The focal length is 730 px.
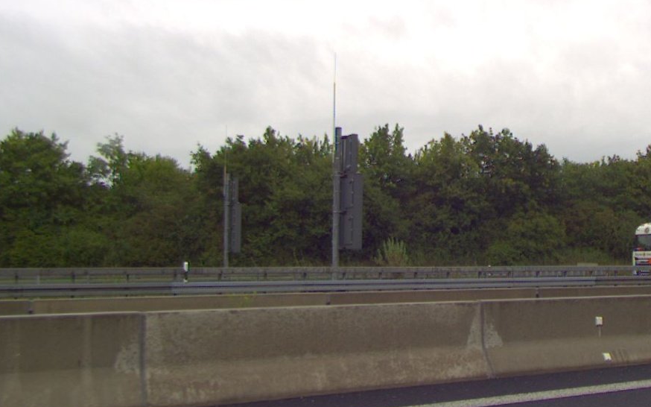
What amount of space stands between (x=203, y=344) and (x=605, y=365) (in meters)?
4.59

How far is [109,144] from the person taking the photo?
62228 mm

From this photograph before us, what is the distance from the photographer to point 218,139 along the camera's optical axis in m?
60.8

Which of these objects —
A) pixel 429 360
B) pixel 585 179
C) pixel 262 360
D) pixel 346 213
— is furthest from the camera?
pixel 585 179

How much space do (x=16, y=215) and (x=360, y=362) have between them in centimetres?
5574

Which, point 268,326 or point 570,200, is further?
point 570,200

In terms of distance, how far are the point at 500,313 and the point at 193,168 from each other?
6111cm

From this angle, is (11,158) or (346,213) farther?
(11,158)

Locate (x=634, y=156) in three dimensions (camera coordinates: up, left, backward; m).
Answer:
(4.78, -31.38, -71.30)

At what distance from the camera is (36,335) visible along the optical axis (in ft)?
20.8

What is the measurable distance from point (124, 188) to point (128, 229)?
14.1 ft

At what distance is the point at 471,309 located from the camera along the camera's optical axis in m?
7.87

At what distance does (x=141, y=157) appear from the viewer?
67.1 m

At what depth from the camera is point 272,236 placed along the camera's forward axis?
5907cm

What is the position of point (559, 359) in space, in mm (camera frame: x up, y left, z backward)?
(-1708, -2660, -8025)

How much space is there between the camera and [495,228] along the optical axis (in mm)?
61693

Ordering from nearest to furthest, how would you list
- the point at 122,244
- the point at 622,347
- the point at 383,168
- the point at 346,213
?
the point at 622,347 → the point at 346,213 → the point at 122,244 → the point at 383,168

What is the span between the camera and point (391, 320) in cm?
752

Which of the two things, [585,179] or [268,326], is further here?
[585,179]

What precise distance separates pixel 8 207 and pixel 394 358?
56.2m

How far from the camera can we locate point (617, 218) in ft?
212

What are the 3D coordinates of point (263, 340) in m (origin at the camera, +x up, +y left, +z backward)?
(-1.23, 0.56, -7.00)

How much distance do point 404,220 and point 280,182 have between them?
34.4 feet
